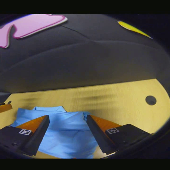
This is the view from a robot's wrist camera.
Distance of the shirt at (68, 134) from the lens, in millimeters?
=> around 154 millimeters
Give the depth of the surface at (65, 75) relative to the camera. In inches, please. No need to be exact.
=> around 11 inches
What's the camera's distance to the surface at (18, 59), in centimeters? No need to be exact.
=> around 15 centimeters
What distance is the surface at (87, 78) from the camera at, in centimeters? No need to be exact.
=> around 29 centimeters
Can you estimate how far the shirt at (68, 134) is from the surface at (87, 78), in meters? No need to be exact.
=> around 0.24 meters
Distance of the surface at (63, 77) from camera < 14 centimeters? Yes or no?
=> no
